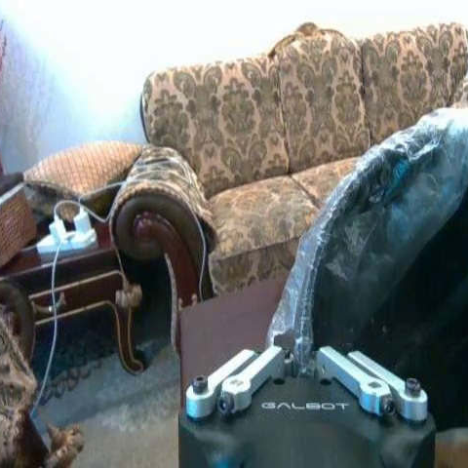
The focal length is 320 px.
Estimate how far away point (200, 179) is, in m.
1.76
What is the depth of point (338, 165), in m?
1.83
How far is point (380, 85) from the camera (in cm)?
195.4
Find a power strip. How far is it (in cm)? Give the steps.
Pixel: (83, 238)
Opposite edges: (36, 244), (90, 225)
Span in pixels = sqrt((90 - 36)^2 + (244 - 225)^2) = 57 px
True span: about 23.0 cm
Depth = focal length * true span / span in pixels = 320 * 23.0 / 57 = 129.1 cm
